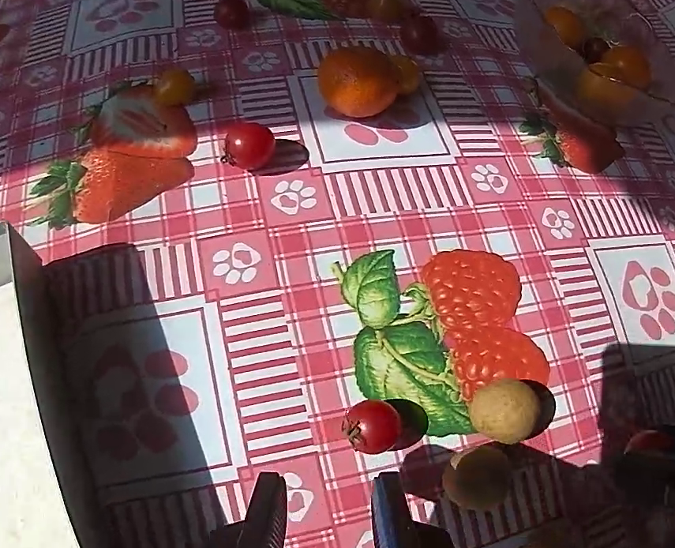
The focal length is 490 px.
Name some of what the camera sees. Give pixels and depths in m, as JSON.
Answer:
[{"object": "brown fruit", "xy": [503, 411], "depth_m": 0.162}, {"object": "red tomato", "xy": [371, 426], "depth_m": 0.159}]

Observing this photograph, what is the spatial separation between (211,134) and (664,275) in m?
0.25

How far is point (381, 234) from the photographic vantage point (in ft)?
0.69

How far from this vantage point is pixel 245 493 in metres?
0.16

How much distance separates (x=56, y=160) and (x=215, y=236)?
9.6 cm

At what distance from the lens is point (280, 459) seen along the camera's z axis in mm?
165

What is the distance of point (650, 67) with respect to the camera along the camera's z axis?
0.27 meters

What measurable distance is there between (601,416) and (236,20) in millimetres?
277

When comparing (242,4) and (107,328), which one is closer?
(107,328)

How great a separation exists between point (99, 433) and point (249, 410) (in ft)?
0.19

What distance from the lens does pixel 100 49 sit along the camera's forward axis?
9.48 inches

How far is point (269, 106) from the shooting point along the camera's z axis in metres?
0.23

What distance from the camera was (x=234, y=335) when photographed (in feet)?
0.60

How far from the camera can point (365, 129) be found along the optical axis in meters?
0.23

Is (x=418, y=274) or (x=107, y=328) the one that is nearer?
(x=107, y=328)

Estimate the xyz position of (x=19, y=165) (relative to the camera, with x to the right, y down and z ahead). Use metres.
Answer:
(-0.156, -0.061, 0.203)

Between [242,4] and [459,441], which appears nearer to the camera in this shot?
[459,441]

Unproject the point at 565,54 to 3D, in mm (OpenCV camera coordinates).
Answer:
(125, -128, 234)
